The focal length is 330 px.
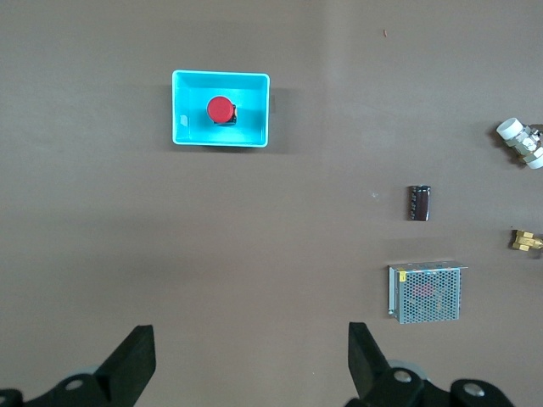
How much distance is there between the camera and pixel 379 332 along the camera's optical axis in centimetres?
62.5

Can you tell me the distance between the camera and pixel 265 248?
1.951ft

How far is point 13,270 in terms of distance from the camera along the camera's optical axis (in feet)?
1.915

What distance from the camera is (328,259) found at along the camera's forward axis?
602 mm

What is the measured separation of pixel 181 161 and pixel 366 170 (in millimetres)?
323

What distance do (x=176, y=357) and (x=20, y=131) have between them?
0.484m

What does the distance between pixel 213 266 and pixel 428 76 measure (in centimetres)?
50.4

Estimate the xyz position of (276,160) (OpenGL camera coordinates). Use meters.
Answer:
(0.004, 0.081, -0.574)

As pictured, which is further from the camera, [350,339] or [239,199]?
[239,199]

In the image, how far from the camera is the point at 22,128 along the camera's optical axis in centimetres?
55.1

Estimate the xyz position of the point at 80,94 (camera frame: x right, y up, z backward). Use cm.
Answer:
(-32.6, 18.9, -54.7)

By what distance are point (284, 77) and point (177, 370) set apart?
0.573 metres

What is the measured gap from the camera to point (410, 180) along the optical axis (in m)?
0.587

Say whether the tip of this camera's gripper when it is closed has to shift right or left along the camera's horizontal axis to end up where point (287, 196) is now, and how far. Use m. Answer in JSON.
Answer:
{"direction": "right", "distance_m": 0.033}

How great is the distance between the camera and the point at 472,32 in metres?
0.554

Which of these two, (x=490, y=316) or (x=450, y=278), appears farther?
(x=490, y=316)

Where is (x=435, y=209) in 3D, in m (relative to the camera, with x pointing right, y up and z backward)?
(0.294, -0.003, -0.595)

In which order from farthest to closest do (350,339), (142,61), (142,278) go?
(142,278) → (142,61) → (350,339)

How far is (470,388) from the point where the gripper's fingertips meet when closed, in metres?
0.097

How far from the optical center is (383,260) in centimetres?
60.5

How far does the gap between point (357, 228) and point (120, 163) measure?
1.422 feet

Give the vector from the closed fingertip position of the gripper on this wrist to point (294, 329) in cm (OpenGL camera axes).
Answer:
(4.9, -16.8, -45.4)

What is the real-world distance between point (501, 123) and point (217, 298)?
23.45 inches

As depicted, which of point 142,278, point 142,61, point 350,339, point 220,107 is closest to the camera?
point 350,339

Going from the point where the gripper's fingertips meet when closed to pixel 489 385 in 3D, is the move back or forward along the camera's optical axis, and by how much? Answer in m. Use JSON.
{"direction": "back", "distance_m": 0.068}

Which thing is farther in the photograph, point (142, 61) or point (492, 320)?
point (492, 320)

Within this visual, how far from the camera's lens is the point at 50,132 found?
0.554m
